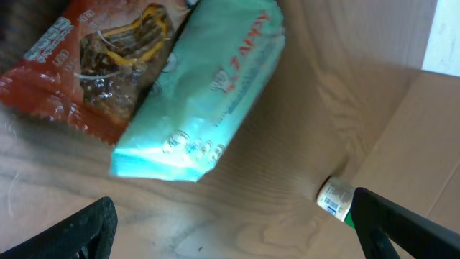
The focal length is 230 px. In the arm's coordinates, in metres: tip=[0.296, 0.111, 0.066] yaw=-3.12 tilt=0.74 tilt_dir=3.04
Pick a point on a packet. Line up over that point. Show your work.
Packet: pixel (80, 79)
Going straight down, the gripper lands at: (171, 163)
Offset right in the picture ≈ -0.028 m
Offset up in the picture ≈ 0.050 m
Picture right, in the arm's axes = (cos(yaw), sin(yaw)) = (cos(-3.12), sin(-3.12)) = (-1.000, -0.022)
Picture up, in the arm's axes = (-sin(yaw), cos(yaw)) = (0.022, -1.000)
Move = offset right · picture right + offset up · picture up = -0.028 · (-1.000, -0.022) + 0.050 · (0.022, -1.000) = (0.029, -0.049) m
Goal = tip + move = (0.296, 0.111) + (0.029, -0.049) = (0.325, 0.062) m
Length of the move = √(0.029² + (-0.049)²) = 0.057 m
Lined up before the move (within 0.02 m)? 0.057 ≥ 0.02, so no
